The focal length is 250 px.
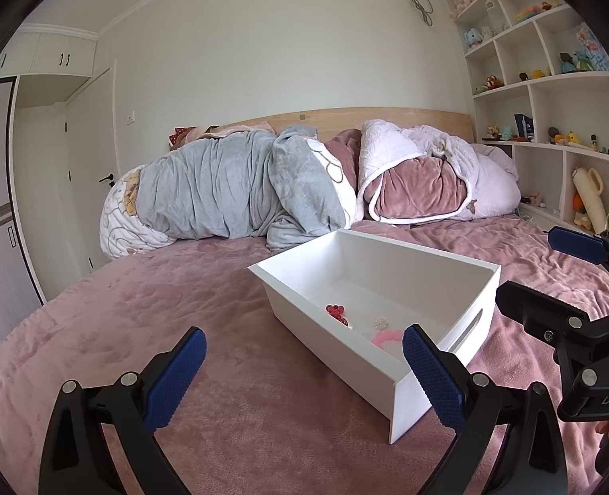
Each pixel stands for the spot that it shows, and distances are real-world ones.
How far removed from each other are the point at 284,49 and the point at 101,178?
1.761m

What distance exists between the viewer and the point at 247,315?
0.403 m

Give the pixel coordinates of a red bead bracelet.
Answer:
(335, 310)

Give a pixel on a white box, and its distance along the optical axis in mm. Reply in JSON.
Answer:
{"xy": [396, 264], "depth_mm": 333}

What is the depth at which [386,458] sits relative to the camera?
14.1cm

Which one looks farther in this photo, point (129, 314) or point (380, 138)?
point (380, 138)

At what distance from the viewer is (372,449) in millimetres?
154

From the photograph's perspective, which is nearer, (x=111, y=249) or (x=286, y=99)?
(x=111, y=249)

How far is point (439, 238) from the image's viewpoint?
2.273 ft

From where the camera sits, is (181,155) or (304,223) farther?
(181,155)

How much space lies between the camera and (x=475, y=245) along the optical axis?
619mm

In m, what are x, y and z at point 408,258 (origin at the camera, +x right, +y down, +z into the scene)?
(0.139, 0.014, 0.308)

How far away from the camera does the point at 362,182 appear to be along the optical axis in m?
0.784

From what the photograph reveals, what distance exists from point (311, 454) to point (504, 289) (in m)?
0.206

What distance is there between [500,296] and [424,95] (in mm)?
1522

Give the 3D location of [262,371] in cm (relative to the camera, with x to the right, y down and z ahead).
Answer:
(-5.2, 15.2, 27.2)

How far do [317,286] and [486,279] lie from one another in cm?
28.6

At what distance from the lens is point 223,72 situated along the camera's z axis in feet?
3.938

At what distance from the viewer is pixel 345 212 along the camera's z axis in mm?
685
